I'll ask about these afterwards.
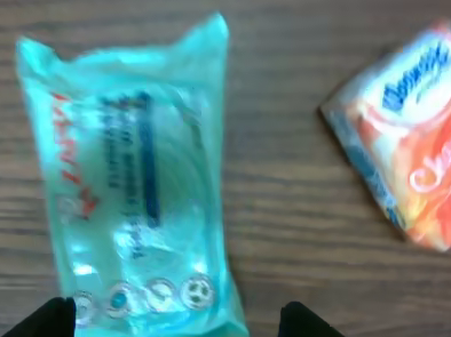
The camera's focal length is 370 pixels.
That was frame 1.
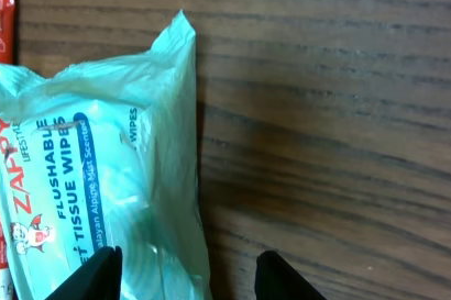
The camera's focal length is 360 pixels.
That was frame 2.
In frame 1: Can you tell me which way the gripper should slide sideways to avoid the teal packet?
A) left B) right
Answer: B
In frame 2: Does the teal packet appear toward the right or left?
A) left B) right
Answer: A
